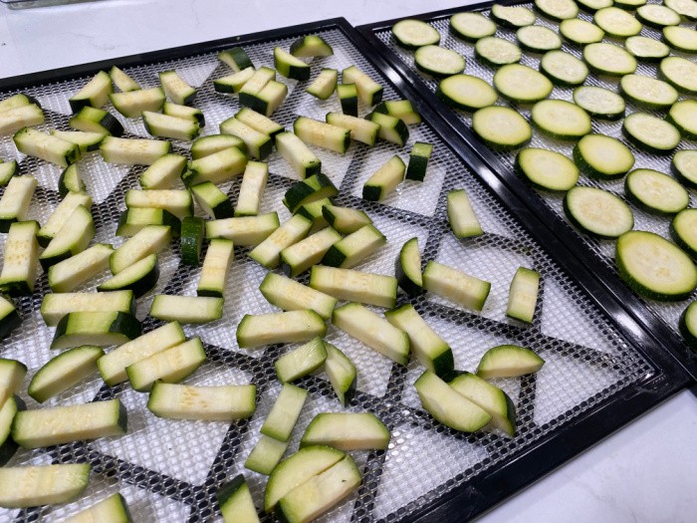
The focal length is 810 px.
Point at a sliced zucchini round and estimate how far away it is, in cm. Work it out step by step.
Position in the image: (654, 266)
Endpoints: (617, 243), (693, 290)
Apparent size = sqrt((693 - 617)^2 + (290 - 243)^2) = 89 px
Actual size: about 5.2 cm
Depth = focal length * actual size / apparent size = 810 * 5.2 / 89 = 47.3 cm
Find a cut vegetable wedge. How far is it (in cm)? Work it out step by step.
Position in the image: (69, 423)
Endpoints: (12, 431), (126, 416)
Apparent size = sqrt((126 - 12)^2 + (431 - 416)^2) = 115 px
Actual size: about 5.6 cm
Depth = focal length * actual size / apparent size = 810 * 5.6 / 115 = 39.4 cm
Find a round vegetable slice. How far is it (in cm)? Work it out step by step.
Position in the image: (597, 212)
Endpoints: (564, 198), (632, 226)
Apparent size = sqrt((632 - 564)^2 + (226 - 198)^2) = 74 px
Actual size: about 4.6 cm
Depth = focal length * actual size / apparent size = 810 * 4.6 / 74 = 50.4 cm
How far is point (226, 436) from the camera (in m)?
0.40
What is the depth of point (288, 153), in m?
0.53
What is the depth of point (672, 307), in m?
0.47
